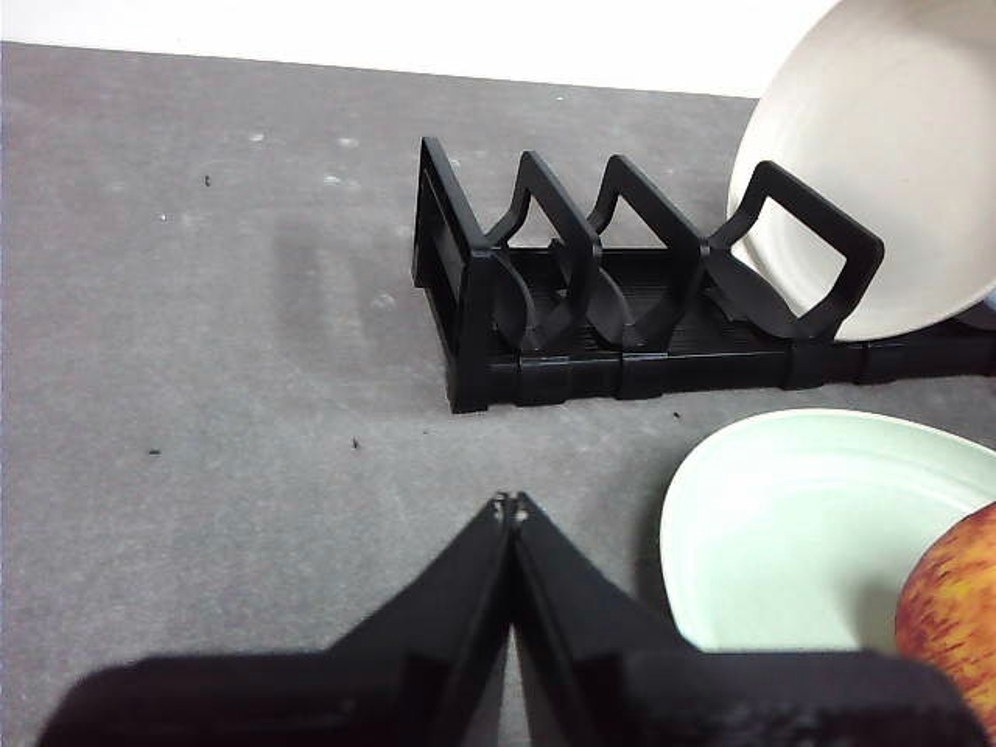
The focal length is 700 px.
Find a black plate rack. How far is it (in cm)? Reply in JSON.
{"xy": [565, 319], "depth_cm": 31.3}
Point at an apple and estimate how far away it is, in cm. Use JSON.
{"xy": [945, 613], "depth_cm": 20.4}
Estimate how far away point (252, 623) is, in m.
0.217
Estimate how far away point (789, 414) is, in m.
0.297
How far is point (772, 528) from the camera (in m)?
0.275
